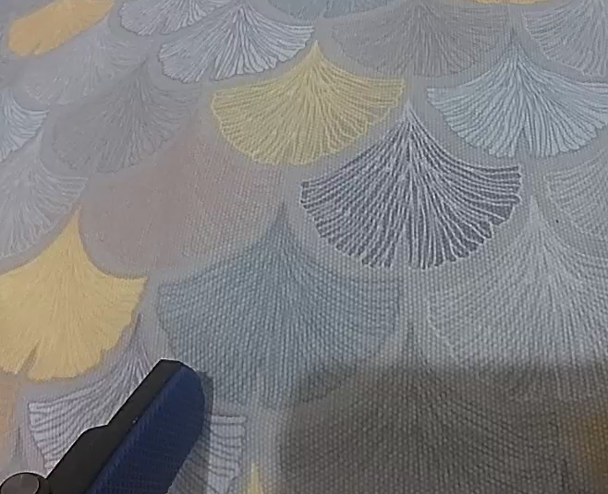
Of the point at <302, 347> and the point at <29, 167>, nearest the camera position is the point at <302, 347>.
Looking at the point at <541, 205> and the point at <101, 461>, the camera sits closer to the point at <101, 461>.
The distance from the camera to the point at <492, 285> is 11.9 centimetres.
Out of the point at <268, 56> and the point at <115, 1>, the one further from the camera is the point at <115, 1>.
